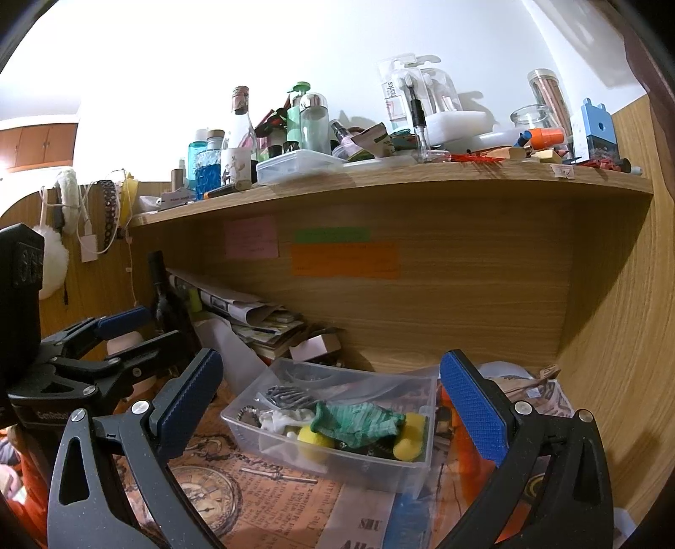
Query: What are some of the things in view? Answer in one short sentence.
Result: There is a wooden shelf with bottles and containers on it, a clear plastic bin, a stack of papers, coloured paper notes and black gripper jaws with blue pads.
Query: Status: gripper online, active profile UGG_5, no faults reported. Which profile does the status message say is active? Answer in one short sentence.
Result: The active profile is UGG_5.
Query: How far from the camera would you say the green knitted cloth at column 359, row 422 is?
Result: about 10.4 inches
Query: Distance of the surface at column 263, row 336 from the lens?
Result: about 16.9 inches
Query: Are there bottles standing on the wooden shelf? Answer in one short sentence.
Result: Yes, several bottles are standing on the shelf.
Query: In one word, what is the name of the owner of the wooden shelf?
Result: Unknown
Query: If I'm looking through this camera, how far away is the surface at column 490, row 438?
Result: about 2.4 inches
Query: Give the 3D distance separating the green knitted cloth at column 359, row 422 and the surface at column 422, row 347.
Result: about 9.0 inches
